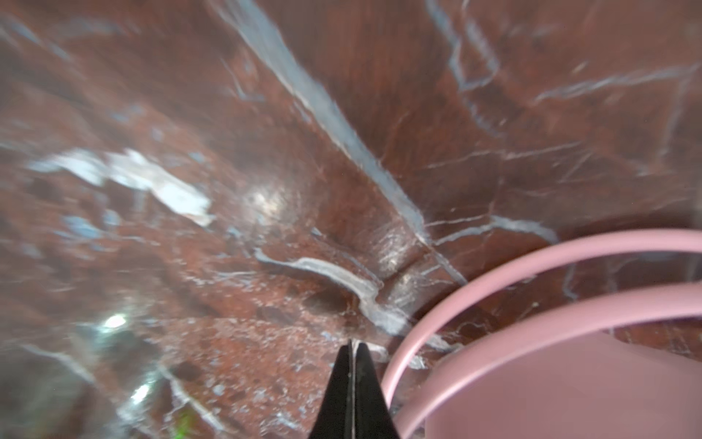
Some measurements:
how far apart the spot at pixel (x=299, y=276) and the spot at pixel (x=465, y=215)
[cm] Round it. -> About 6 cm
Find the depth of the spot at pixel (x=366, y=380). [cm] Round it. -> About 7 cm
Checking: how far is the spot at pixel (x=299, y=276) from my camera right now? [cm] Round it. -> About 9 cm
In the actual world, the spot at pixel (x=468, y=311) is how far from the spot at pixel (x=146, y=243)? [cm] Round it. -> About 12 cm
